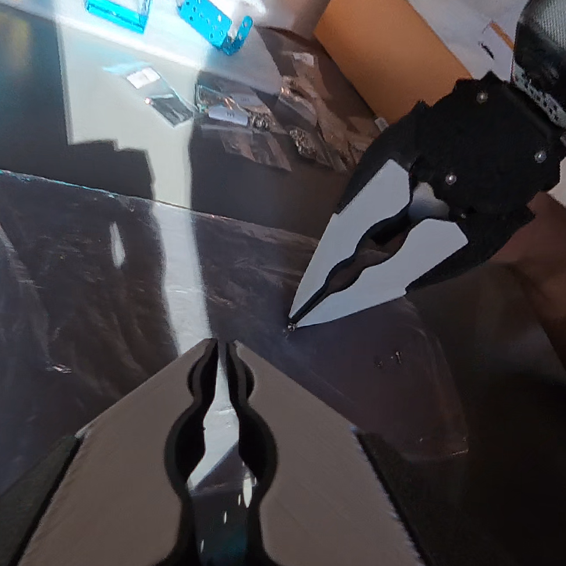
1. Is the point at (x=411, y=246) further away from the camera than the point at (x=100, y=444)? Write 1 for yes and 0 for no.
1
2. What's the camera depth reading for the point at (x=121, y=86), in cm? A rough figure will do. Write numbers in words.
Thirty-five centimetres.
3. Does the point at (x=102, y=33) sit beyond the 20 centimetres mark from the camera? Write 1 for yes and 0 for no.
1
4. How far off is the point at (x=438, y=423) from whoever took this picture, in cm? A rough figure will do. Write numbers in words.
Thirty-one centimetres.
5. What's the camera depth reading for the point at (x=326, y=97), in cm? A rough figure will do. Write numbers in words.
Fifty-four centimetres.
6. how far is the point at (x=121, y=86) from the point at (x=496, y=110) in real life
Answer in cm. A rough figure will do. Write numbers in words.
Twenty-three centimetres.
